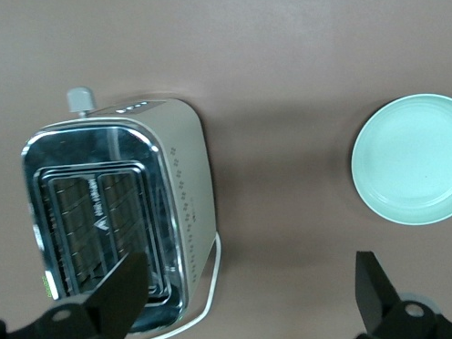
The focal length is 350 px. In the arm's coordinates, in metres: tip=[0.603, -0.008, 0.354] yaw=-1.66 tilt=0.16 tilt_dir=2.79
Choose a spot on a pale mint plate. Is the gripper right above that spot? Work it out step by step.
Pale mint plate: at (421, 153)
Going straight down, the gripper lands at: (278, 108)
Gap right in the picture: about 0.211 m
Gap up in the picture: about -0.070 m
Picture right, in the arm's axes = (cos(yaw), sin(yaw)) = (cos(-1.66), sin(-1.66)) = (-0.089, -0.996)
Picture up, in the arm's axes = (-sin(yaw), cos(yaw)) = (0.996, -0.089)
Move = gap right * picture right + gap up * picture up = 0.211 * (-0.089, -0.996) + (-0.070) * (0.996, -0.089) = (-0.088, -0.204) m
New position = tip + move = (0.603, -0.008) + (-0.088, -0.204) = (0.515, -0.212) m
Distance to move = sqrt((-0.088)^2 + (-0.204)^2) = 0.222 m
Lined up (within 0.02 m)? 0.222 >= 0.02, so no
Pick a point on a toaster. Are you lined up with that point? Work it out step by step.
Toaster: at (119, 176)
Going straight down, the gripper lands at: (278, 108)
Gap right in the picture: about -0.161 m
Gap up in the picture: about -0.036 m
Picture right, in the arm's axes = (cos(yaw), sin(yaw)) = (cos(-1.66), sin(-1.66)) = (-0.089, -0.996)
Picture up, in the arm's axes = (-sin(yaw), cos(yaw)) = (0.996, -0.089)
Move = gap right * picture right + gap up * picture up = -0.161 * (-0.089, -0.996) + (-0.036) * (0.996, -0.089) = (-0.022, 0.164) m
New position = tip + move = (0.603, -0.008) + (-0.022, 0.164) = (0.581, 0.156) m
Distance to move = sqrt((-0.022)^2 + 0.164^2) = 0.165 m
Lined up (within 0.02 m)? 0.165 >= 0.02, so no
